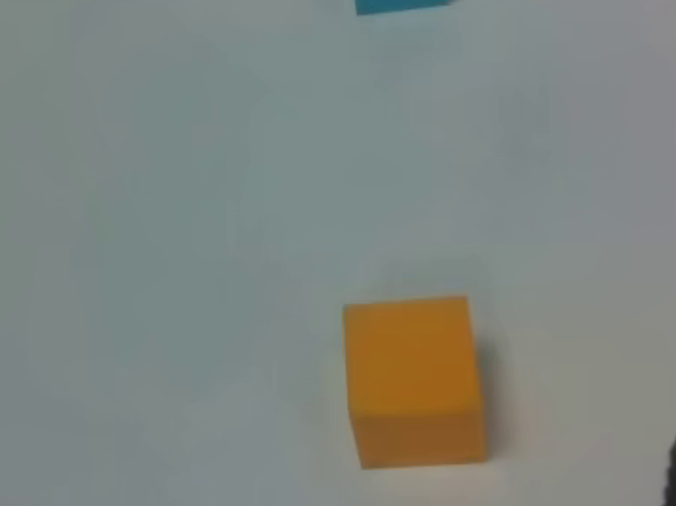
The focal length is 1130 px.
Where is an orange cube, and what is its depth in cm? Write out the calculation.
Location: (410, 380)
Opposite edges: (408, 300), (422, 465)
Size in the image = sqrt((422 - 408)^2 + (465 - 300)^2) = 166 px
Physical size: about 5.3 cm
Depth = focal length * physical size / size in the image = 1130 * 5.3 / 166 = 36.1 cm
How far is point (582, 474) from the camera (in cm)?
35.6
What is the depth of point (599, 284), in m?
0.395
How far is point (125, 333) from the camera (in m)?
0.428
